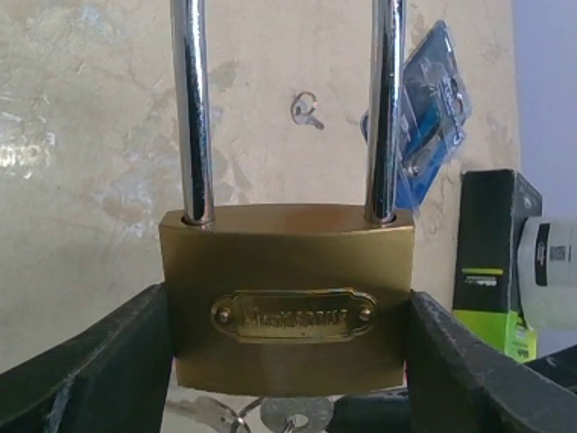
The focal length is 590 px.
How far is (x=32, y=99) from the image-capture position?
0.24 metres

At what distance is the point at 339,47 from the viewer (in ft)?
1.36

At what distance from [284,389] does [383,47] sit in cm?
7.9

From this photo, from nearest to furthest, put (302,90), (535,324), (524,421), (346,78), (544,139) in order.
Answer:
1. (524,421)
2. (302,90)
3. (346,78)
4. (535,324)
5. (544,139)

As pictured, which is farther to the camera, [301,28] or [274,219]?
[301,28]

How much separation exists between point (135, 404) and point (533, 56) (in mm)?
796

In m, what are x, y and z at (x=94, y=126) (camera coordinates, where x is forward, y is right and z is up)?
(0.259, -0.083, 0.039)

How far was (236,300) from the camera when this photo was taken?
130 millimetres

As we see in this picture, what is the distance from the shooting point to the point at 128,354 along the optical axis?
0.11m

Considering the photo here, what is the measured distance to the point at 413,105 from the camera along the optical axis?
0.49m

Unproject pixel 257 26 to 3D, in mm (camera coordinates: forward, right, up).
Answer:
(345, -18, 111)

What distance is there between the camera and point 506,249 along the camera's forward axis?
53.8 cm

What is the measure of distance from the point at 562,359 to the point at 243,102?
216 millimetres

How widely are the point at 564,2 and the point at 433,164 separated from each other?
416 mm

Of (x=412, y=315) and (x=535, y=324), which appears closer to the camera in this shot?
(x=412, y=315)

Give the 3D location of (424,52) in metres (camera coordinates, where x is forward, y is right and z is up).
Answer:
(0.516, 0.121, 0.146)

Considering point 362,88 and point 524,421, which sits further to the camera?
point 362,88

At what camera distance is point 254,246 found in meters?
0.13

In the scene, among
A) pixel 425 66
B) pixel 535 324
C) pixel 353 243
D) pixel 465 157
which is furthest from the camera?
pixel 465 157

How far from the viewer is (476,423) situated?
0.256ft

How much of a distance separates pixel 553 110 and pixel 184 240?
2.478ft

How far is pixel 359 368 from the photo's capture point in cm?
13.6
